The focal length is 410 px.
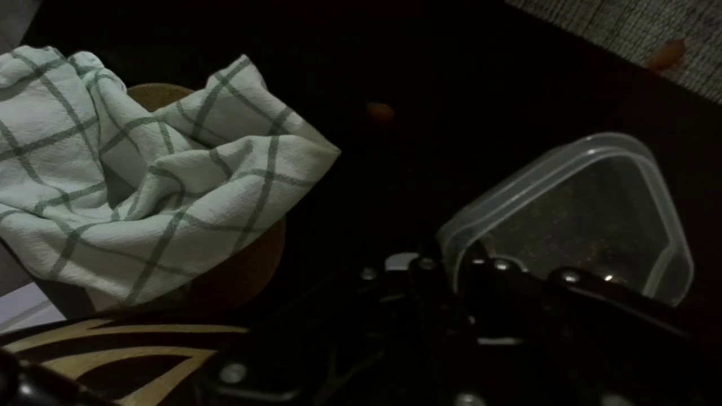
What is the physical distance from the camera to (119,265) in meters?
0.227

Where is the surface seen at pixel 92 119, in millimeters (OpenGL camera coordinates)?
(-180, 56, -274)

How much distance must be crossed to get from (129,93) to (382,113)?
0.186m

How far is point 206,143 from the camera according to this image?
26.5 cm

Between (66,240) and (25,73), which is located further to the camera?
(25,73)

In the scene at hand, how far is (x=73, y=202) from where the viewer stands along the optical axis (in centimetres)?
25.7

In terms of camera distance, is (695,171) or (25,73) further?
(25,73)

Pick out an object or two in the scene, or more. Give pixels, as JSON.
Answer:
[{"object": "small lunchbox", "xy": [598, 208]}]

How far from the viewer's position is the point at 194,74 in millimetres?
290

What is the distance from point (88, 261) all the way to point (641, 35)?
309mm

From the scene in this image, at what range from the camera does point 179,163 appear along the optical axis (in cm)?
24.7

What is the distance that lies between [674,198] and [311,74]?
0.725 feet

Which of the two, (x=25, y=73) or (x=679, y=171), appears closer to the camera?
(x=679, y=171)

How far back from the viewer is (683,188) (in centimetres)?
22.2

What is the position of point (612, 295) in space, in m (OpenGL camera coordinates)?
(0.067, -0.024, -0.111)

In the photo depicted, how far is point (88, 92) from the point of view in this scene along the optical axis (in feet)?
0.907

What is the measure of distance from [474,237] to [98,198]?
0.846 feet

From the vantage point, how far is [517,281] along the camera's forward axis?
4.66 inches
